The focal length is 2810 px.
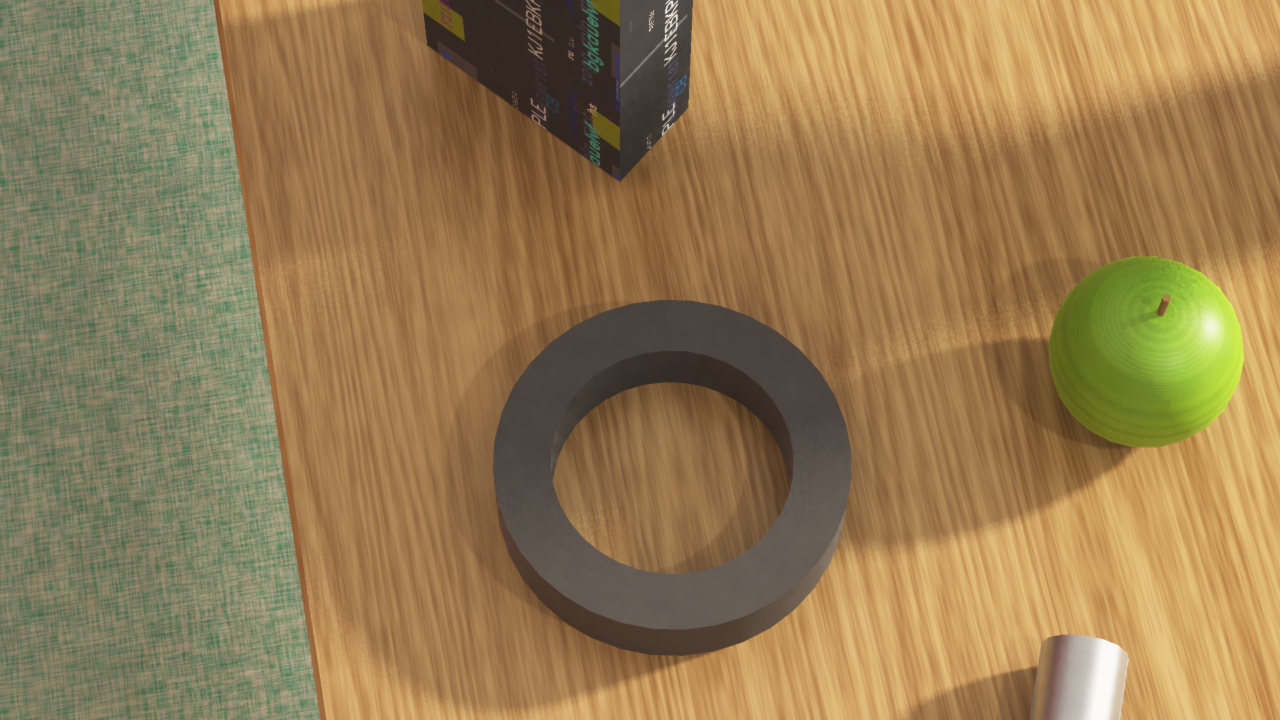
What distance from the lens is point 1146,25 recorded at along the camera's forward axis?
0.975 meters

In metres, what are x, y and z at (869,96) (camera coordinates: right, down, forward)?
(0.079, -0.090, 0.962)

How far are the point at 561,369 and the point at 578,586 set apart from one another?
7.4cm

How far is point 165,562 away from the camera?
64.40 inches

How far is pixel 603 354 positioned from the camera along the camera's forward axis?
0.893 m

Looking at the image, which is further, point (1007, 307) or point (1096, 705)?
point (1007, 307)

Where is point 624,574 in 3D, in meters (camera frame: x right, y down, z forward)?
(-0.005, 0.066, 0.861)

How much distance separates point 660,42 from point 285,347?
0.158 m

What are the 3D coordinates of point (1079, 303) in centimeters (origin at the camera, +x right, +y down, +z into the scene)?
(13.7, -1.8, 87.7)

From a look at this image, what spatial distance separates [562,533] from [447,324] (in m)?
0.095

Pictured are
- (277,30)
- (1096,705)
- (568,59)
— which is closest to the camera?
(1096,705)

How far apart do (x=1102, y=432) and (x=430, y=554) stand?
215 mm

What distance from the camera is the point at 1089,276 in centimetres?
88.7

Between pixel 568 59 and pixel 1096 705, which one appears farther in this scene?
pixel 568 59

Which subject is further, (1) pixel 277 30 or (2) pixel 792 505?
(1) pixel 277 30

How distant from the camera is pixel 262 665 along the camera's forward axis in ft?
5.280

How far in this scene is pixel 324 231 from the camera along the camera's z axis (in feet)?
3.078

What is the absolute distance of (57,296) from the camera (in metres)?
1.709

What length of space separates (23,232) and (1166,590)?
1.015 meters

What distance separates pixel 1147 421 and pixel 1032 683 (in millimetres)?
89

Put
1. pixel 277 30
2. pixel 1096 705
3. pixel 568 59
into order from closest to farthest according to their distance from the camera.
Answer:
pixel 1096 705 < pixel 568 59 < pixel 277 30

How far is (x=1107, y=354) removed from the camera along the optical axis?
2.837 feet

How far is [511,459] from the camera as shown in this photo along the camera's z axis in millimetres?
877
